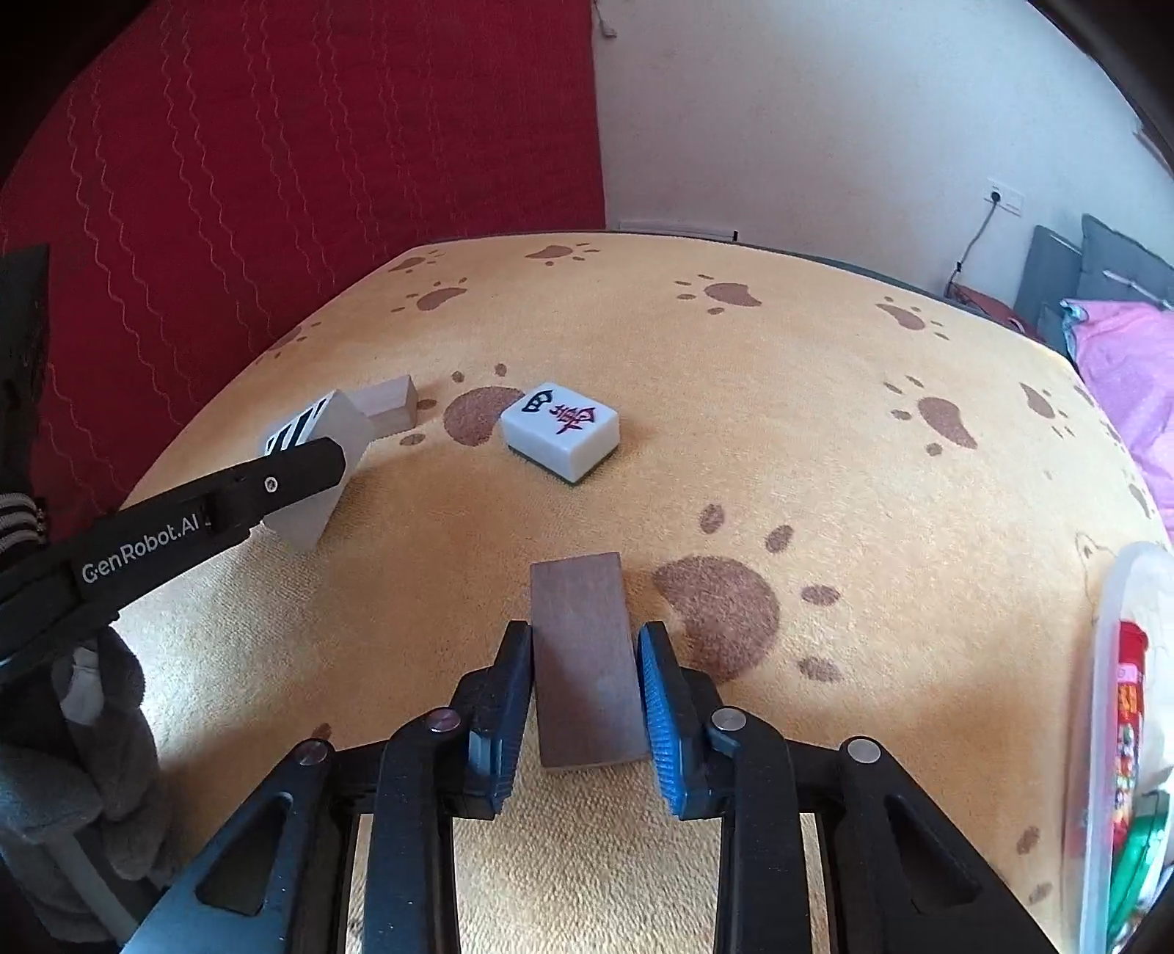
Prompt: In terms of width, is the mahjong tile @ <560, 430> smaller than 3 cm? Yes or no?
Response: No

Prompt: Could you work out how the dark brown block @ <582, 652> must move to reach the mahjong tile @ <560, 430>, in terms of the camera's left/right, up/down and forward/back?
Response: 0.9 cm left, 6.6 cm up and 5.1 cm forward

